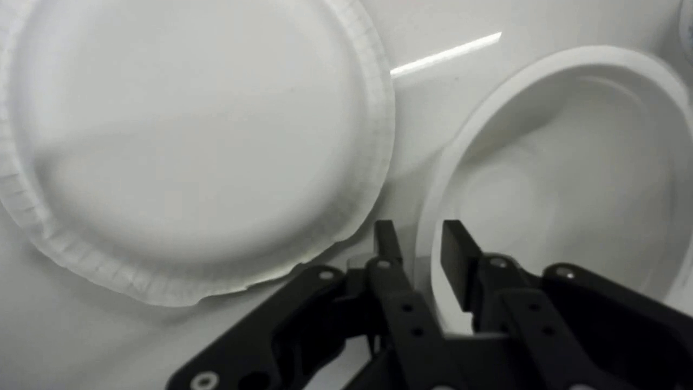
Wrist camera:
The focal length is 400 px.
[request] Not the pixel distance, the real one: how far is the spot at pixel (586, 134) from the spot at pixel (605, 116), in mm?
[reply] 12
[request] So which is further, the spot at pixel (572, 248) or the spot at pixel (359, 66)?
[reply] spot at pixel (572, 248)
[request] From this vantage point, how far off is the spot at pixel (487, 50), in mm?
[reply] 196
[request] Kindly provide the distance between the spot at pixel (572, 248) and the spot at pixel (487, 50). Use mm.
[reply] 112
